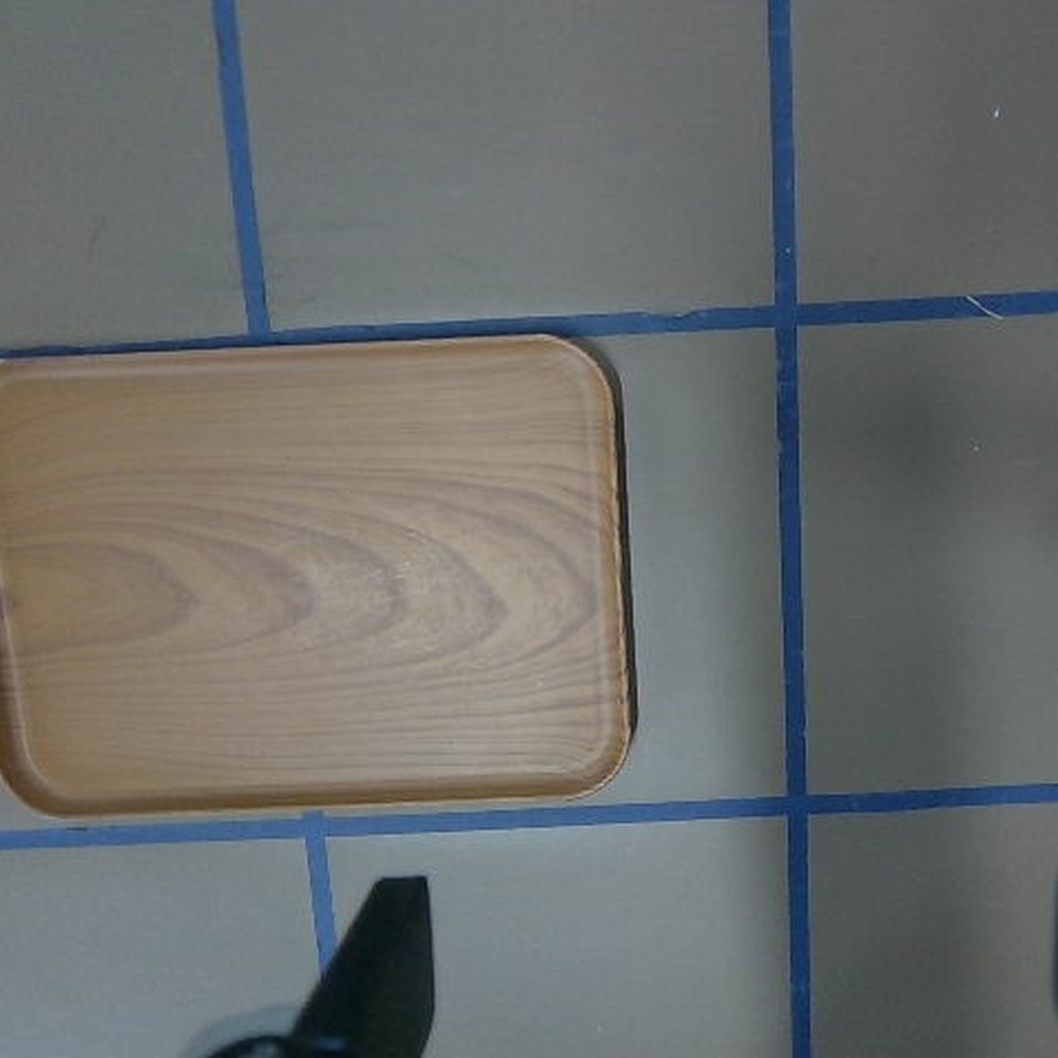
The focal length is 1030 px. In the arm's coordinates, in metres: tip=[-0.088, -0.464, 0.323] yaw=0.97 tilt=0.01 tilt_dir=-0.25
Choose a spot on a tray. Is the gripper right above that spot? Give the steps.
Tray: pixel (308, 576)
Going straight down, the gripper lands at: (684, 562)
Gap right in the picture ≈ -0.181 m
Gap up in the picture ≈ -0.004 m
Picture right, in the arm's axes = (cos(yaw), sin(yaw)) = (cos(0.97), sin(0.97)) = (0.565, 0.825)
Picture up, in the arm's axes = (-sin(yaw), cos(yaw)) = (-0.825, 0.565)
Move = gap right · picture right + gap up · picture up = -0.181 · (0.565, 0.825) + (-0.004) · (-0.825, 0.565) = (-0.099, -0.152) m
Target = tip + move = (-0.088, -0.464) + (-0.099, -0.152) = (-0.187, -0.616) m
Length of the move = √((-0.099)² + (-0.152)²) = 0.181 m
Lined up (within 0.02 m)? 0.181 ≥ 0.02, so no
